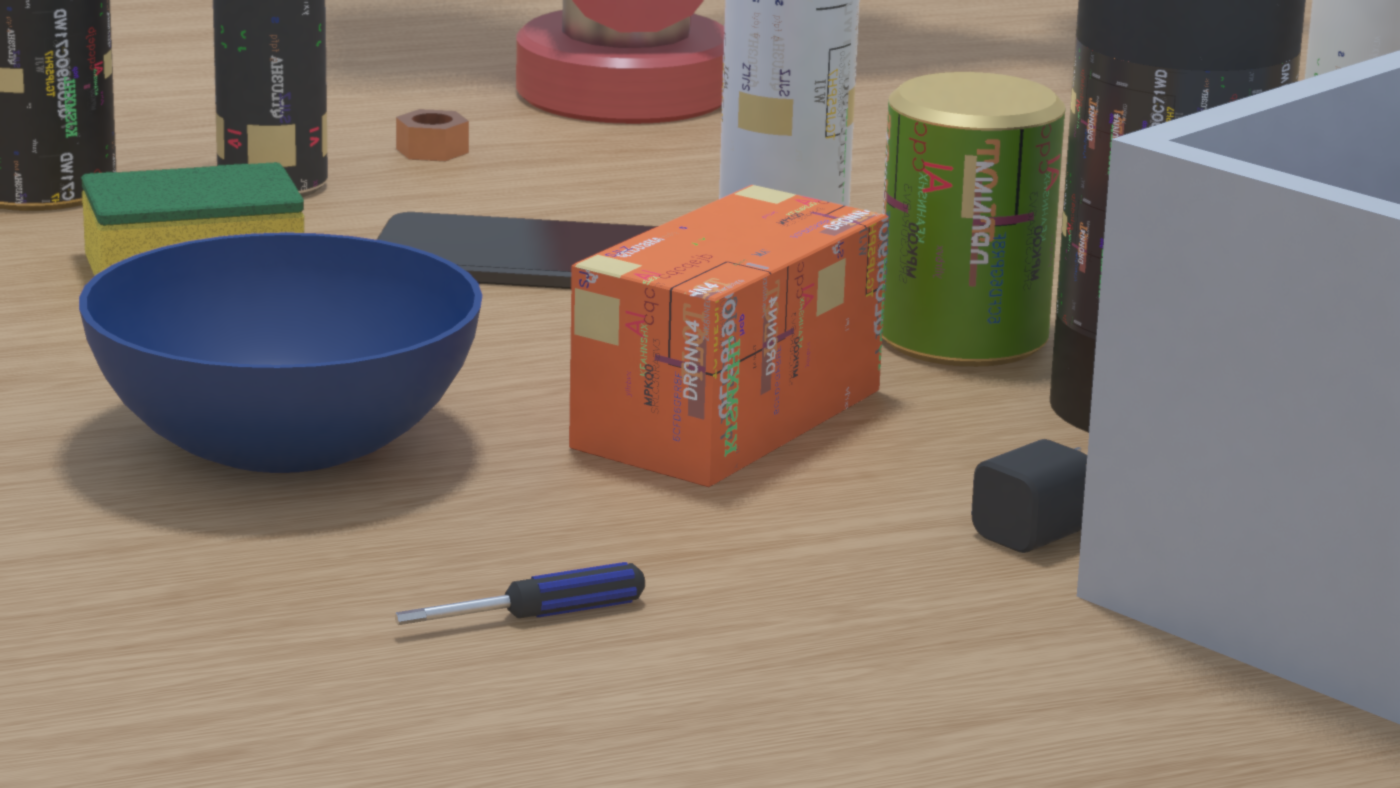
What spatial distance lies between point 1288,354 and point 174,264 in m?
0.470

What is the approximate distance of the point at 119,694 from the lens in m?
1.074

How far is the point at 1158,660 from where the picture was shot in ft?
3.675

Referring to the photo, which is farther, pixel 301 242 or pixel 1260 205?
pixel 301 242

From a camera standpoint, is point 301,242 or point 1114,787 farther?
point 301,242

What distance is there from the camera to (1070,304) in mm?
1309

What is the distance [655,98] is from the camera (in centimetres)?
169.2

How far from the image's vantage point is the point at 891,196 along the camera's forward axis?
54.09 inches

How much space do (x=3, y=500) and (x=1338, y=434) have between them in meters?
0.493

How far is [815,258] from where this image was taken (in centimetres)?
127.9

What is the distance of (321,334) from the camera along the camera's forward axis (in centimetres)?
132.9

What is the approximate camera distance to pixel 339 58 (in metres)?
1.800

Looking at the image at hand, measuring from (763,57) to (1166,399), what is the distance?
0.414 m

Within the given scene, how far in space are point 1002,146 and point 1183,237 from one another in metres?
0.255

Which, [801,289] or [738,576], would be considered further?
[801,289]

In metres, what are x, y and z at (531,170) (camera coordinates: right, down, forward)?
(-0.083, -0.111, 1.619)

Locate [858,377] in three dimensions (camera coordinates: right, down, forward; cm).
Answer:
(6.5, -0.7, 133.2)

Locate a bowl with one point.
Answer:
(281, 324)

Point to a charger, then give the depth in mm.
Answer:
[1030, 495], 1189 mm
